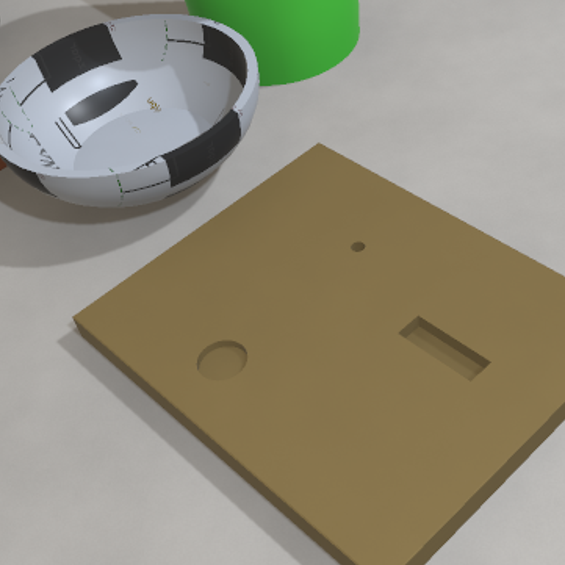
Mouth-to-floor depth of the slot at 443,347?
0.006 metres

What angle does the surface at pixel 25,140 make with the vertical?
33°

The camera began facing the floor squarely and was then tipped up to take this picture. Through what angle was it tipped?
45°

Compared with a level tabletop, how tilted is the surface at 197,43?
74°

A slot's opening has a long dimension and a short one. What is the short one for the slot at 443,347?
0.011 metres

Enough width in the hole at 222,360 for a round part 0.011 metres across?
yep

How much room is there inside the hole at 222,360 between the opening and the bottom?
0.004 metres

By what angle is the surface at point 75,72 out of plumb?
26°

